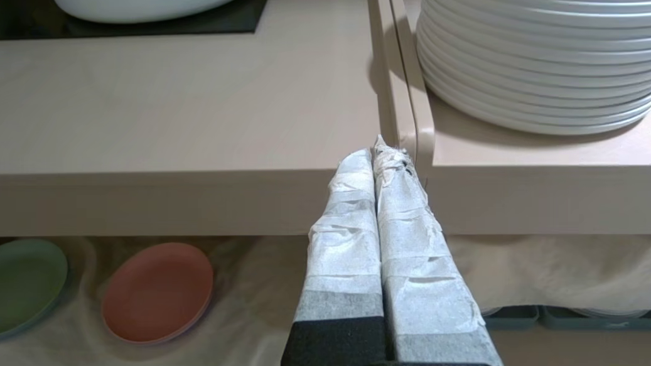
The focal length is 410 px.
How far from the camera would you say pixel (136,341) is (metres)?
0.658
Camera-to-pixel (245,172) range (metres)?
0.340
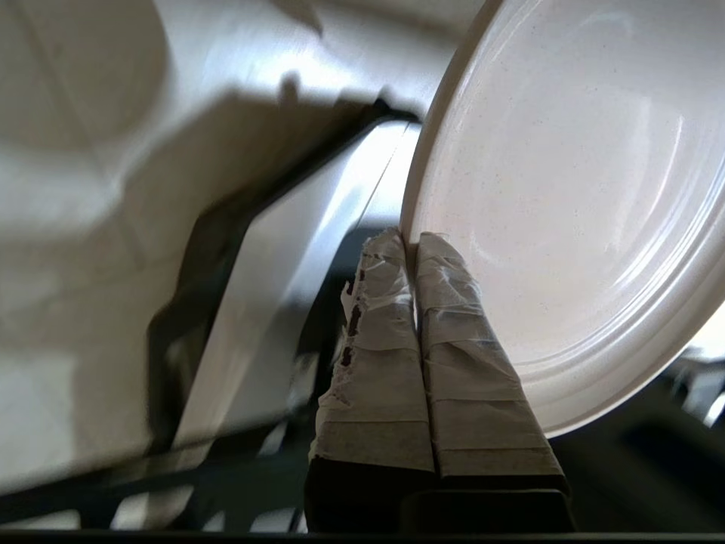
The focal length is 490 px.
How far from the camera would you say pixel (327,205) is (metres)?
0.450
Camera-to-pixel (331,273) range (metres)?
0.477
